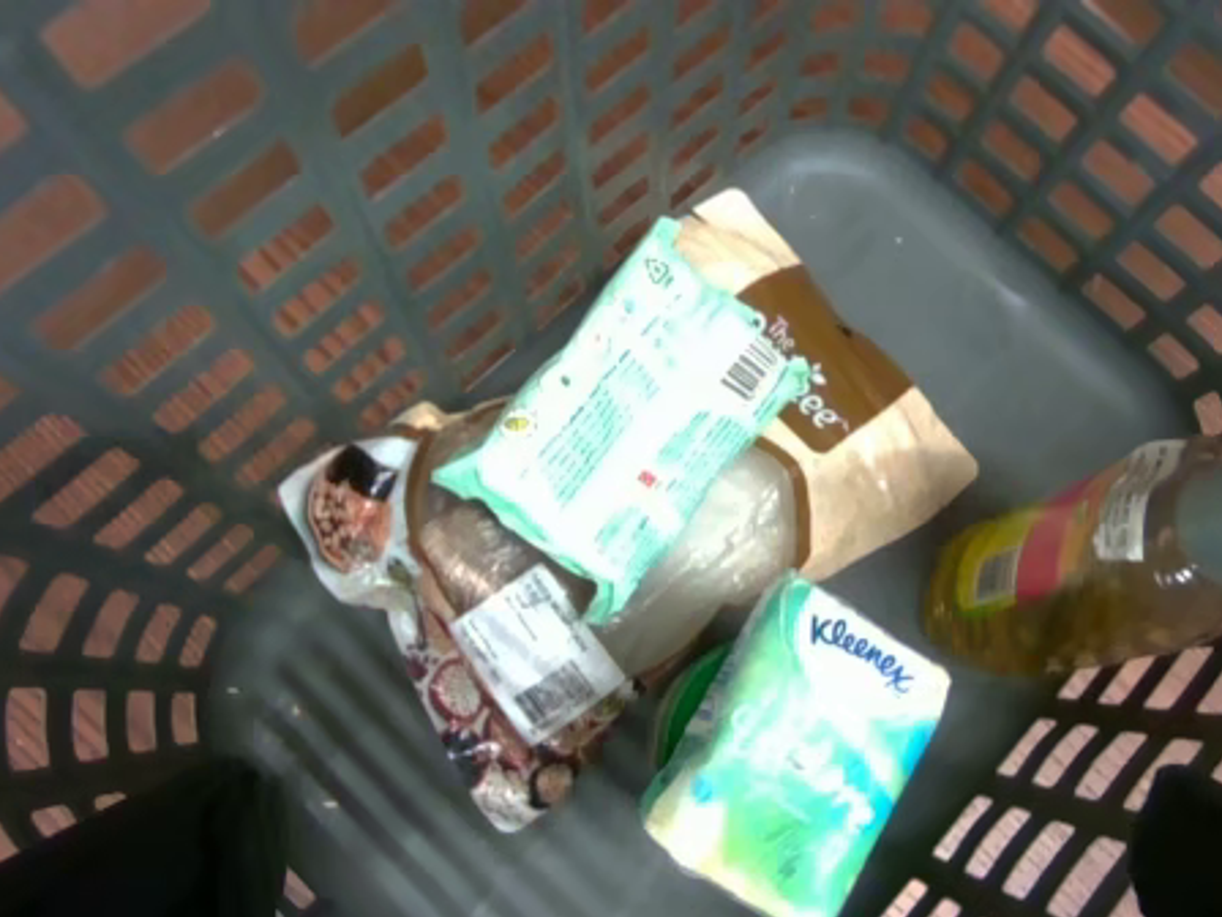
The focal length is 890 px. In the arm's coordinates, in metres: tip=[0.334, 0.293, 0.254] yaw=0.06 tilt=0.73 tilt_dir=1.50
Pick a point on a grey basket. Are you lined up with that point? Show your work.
Grey basket: pixel (233, 222)
Where the gripper would land if lowered vertically: (613, 759)
Offset right in the picture ≈ -0.088 m
Offset up in the picture ≈ 0.113 m
Picture right, in the arm's axes = (cos(yaw), sin(yaw)) = (cos(0.06), sin(0.06)) = (0.998, 0.060)
Picture up, in the arm's axes = (-sin(yaw), cos(yaw)) = (-0.060, 0.998)
Move = offset right × picture right + offset up × picture up = -0.088 × (0.998, 0.060) + 0.113 × (-0.060, 0.998) = (-0.095, 0.107) m
Goal = tip + move = (0.334, 0.293) + (-0.095, 0.107) = (0.239, 0.400) m
Distance to move = √((-0.095)² + 0.107²) = 0.143 m
Lined up (within 0.02 m)? 0.143 ≥ 0.02, so no
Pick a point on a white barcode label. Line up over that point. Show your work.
White barcode label: pixel (546, 670)
Where the gripper would land if lowered vertically: (613, 759)
Offset right in the picture ≈ -0.023 m
Offset up in the picture ≈ 0.028 m
Picture right, in the arm's axes = (cos(yaw), sin(yaw)) = (cos(0.06), sin(0.06)) = (0.998, 0.060)
Picture up, in the arm's axes = (-sin(yaw), cos(yaw)) = (-0.060, 0.998)
Move = offset right × picture right + offset up × picture up = -0.023 × (0.998, 0.060) + 0.028 × (-0.060, 0.998) = (-0.025, 0.027) m
Goal = tip + move = (0.334, 0.293) + (-0.025, 0.027) = (0.309, 0.320) m
Distance to move = √((-0.025)² + 0.027²) = 0.037 m
Lined up before the move (within 0.02 m)? 0.037 ≥ 0.02, so no
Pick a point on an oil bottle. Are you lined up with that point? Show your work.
Oil bottle: pixel (1116, 571)
Where the gripper would land if lowered vertically: (613, 759)
Offset right in the picture ≈ 0.122 m
Offset up in the picture ≈ 0.049 m
Picture right, in the arm's axes = (cos(yaw), sin(yaw)) = (cos(0.06), sin(0.06)) = (0.998, 0.060)
Picture up, in the arm's axes = (-sin(yaw), cos(yaw)) = (-0.060, 0.998)
Move = offset right × picture right + offset up × picture up = 0.122 × (0.998, 0.060) + 0.049 × (-0.060, 0.998) = (0.119, 0.056) m
Goal = tip + move = (0.334, 0.293) + (0.119, 0.056) = (0.453, 0.349) m
Distance to move = √(0.119² + 0.056²) = 0.132 m
Lined up (within 0.02 m)? 0.132 ≥ 0.02, so no
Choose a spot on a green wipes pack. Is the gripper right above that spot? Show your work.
Green wipes pack: pixel (669, 380)
Where the gripper would land if lowered vertically: (613, 759)
Offset right in the picture ≈ 0.013 m
Offset up in the picture ≈ 0.124 m
Picture right, in the arm's axes = (cos(yaw), sin(yaw)) = (cos(0.06), sin(0.06)) = (0.998, 0.060)
Picture up, in the arm's axes = (-sin(yaw), cos(yaw)) = (-0.060, 0.998)
Move = offset right × picture right + offset up × picture up = 0.013 × (0.998, 0.060) + 0.124 × (-0.060, 0.998) = (0.006, 0.125) m
Goal = tip + move = (0.334, 0.293) + (0.006, 0.125) = (0.340, 0.418) m
Distance to move = √(0.006² + 0.125²) = 0.125 m
Lined up (within 0.02 m)? 0.125 ≥ 0.02, so no
